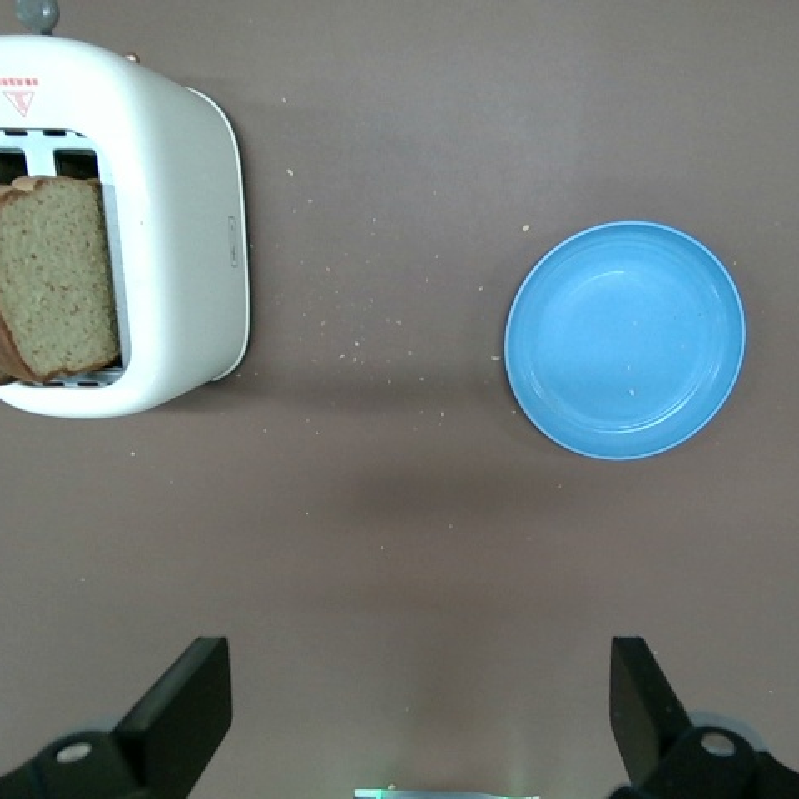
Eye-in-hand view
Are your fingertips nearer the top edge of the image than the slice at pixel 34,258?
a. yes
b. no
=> b. no
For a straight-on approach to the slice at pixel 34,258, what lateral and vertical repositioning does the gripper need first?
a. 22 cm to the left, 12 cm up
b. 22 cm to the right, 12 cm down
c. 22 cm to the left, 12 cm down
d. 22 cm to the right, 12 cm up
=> a. 22 cm to the left, 12 cm up
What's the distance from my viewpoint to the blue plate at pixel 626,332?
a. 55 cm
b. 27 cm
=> a. 55 cm
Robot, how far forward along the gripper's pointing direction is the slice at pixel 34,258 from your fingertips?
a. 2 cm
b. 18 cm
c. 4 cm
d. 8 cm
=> b. 18 cm
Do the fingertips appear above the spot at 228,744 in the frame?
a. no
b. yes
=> b. yes
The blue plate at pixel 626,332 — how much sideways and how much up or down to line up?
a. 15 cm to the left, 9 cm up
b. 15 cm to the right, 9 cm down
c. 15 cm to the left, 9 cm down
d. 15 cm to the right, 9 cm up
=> d. 15 cm to the right, 9 cm up
